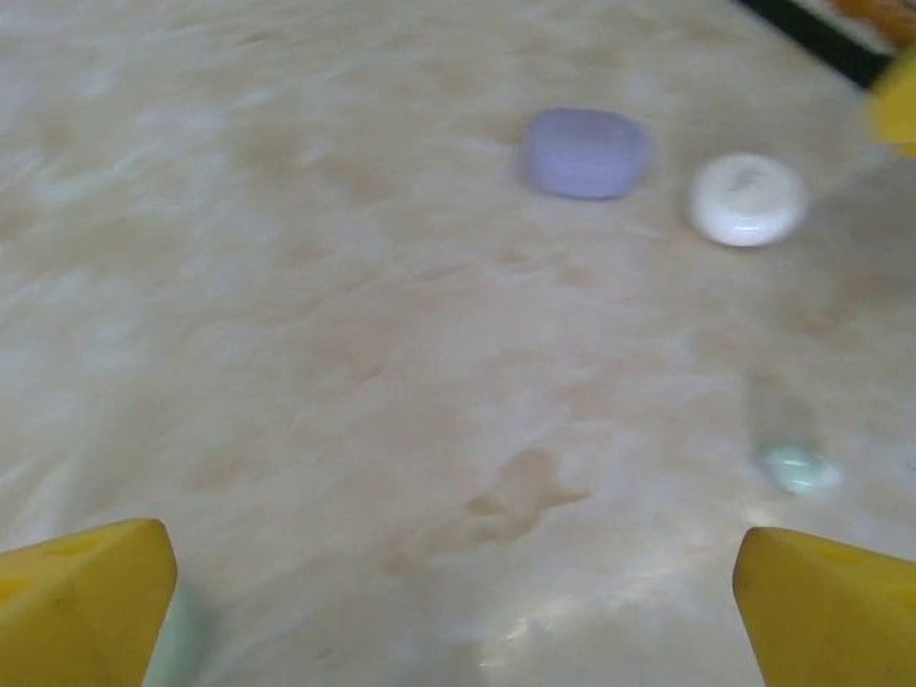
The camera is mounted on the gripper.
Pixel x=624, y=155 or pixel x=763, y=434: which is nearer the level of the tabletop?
Pixel x=763, y=434.
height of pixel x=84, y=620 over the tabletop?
5.0 in.
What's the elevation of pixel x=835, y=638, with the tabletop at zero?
5.3 in.
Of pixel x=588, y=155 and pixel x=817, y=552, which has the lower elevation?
Pixel x=588, y=155.
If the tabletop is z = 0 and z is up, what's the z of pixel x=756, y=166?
0.9 in.
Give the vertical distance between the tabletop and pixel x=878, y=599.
5.6 in.
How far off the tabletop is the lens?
8.3 in.
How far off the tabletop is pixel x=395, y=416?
0.0 in.
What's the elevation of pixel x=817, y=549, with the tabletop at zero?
5.1 in.
